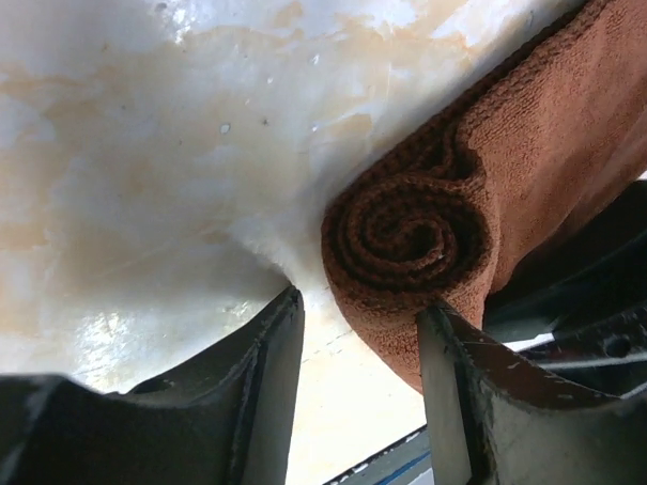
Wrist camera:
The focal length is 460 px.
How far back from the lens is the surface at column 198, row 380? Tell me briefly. The camera is separated from the surface at column 198, row 380 by 8 centimetres.
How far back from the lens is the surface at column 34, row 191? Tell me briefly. The camera is separated from the surface at column 34, row 191 by 9 centimetres.
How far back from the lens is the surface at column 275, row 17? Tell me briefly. The camera is separated from the surface at column 275, row 17 by 9 centimetres.
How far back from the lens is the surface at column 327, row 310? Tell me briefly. The camera is separated from the surface at column 327, row 310 by 17 centimetres.
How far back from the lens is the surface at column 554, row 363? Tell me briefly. The camera is separated from the surface at column 554, row 363 by 18 centimetres.
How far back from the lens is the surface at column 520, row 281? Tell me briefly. The camera is separated from the surface at column 520, row 281 by 20 centimetres.
